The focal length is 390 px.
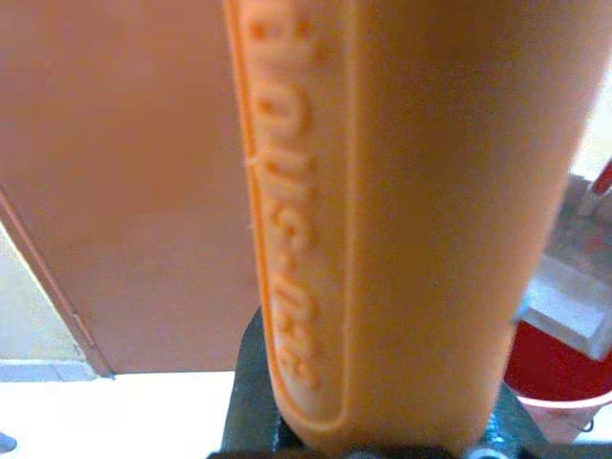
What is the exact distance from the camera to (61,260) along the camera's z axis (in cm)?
81.1

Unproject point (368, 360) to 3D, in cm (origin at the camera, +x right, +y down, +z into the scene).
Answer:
(0.9, 2.0, 6.0)

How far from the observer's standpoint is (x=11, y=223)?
76.0 centimetres

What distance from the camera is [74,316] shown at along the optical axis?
89.7 cm

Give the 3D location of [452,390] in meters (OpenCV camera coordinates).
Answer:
(0.023, 0.025, 0.061)

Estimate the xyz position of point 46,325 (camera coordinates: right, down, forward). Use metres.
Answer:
(-0.623, 0.228, 0.913)

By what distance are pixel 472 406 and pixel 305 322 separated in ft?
0.102

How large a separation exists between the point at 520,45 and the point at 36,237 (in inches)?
36.81

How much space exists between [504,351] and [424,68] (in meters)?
0.047

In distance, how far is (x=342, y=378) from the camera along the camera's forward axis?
0.207 feet

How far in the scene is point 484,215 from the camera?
0.048 m

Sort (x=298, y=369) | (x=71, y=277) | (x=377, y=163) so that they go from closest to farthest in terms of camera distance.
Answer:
1. (x=377, y=163)
2. (x=298, y=369)
3. (x=71, y=277)

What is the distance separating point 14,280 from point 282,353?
99.9 centimetres

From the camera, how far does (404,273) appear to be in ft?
0.172

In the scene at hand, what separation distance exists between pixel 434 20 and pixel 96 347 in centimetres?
111.3

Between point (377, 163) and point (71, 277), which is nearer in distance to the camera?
point (377, 163)

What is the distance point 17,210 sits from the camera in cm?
74.4

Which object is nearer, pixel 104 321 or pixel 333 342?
pixel 333 342

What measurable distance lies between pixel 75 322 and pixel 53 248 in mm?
217

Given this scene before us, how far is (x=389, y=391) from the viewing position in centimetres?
6.1

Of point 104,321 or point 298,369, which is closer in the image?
point 298,369

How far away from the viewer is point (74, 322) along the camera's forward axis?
0.911 m

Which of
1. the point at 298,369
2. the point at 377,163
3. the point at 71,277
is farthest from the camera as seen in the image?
the point at 71,277
